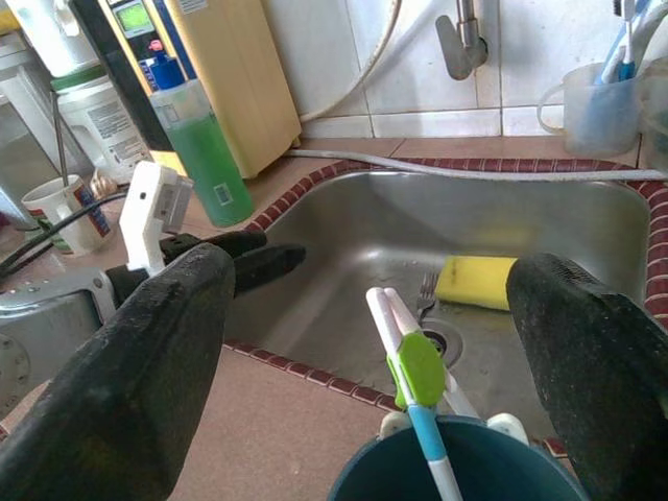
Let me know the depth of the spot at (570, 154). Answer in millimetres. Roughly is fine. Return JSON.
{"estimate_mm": 456}

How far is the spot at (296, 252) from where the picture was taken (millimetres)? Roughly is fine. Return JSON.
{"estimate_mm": 337}

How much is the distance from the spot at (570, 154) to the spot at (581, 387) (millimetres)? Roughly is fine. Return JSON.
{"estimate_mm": 456}

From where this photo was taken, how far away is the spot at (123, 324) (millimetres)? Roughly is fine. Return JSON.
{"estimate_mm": 64}

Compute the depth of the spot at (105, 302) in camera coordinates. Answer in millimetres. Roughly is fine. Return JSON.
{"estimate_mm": 255}

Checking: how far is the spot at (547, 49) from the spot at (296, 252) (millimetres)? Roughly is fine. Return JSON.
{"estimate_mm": 361}

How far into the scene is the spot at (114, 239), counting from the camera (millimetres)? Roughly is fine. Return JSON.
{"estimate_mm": 596}

